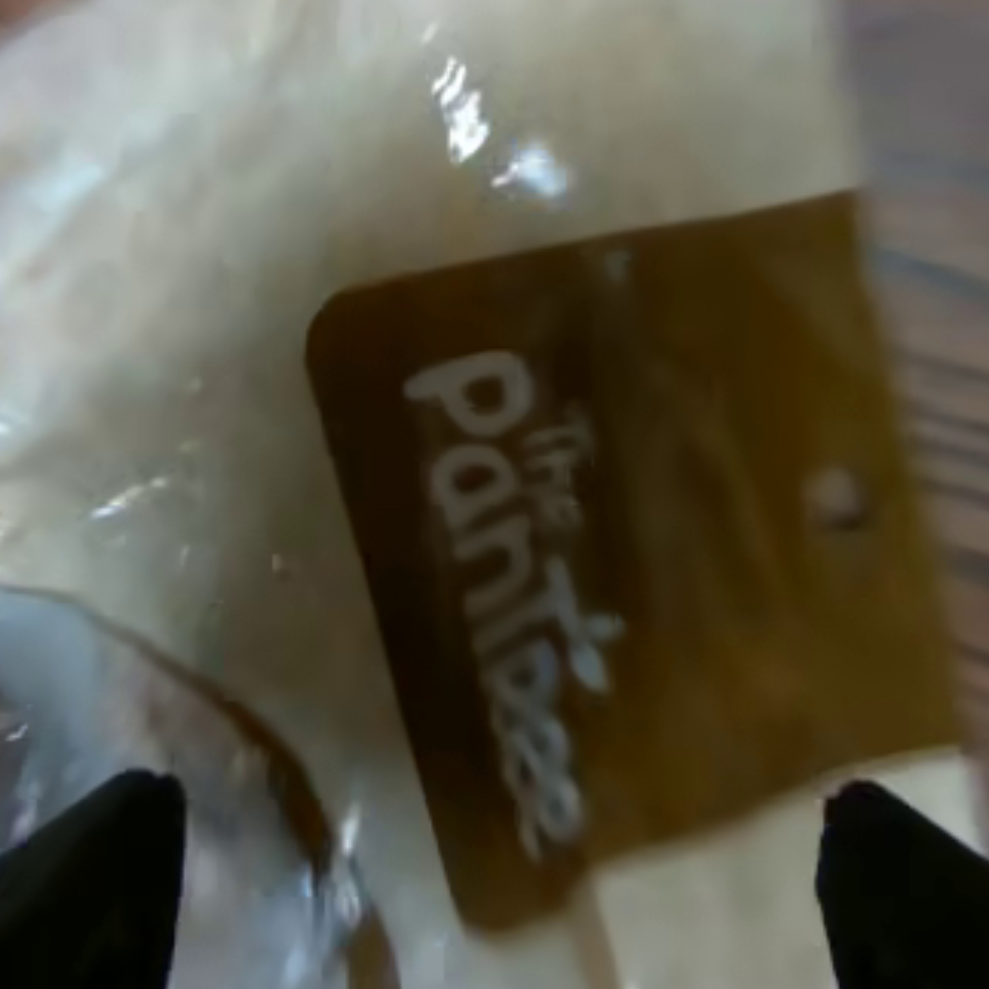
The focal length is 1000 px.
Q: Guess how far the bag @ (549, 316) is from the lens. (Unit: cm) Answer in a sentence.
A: The range from the camera to the bag @ (549, 316) is 11.7 cm.
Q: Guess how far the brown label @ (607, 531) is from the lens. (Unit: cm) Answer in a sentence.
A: The range from the camera to the brown label @ (607, 531) is 12.0 cm.
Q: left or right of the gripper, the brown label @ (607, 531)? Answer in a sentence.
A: Aligning the TCP with the brown label @ (607, 531) requires a shift to the right.
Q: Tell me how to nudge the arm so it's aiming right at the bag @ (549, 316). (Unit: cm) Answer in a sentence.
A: Pointing the fingers straight at the bag @ (549, 316) calls for a shift of 0.5 cm to the right and 3.8 cm up.
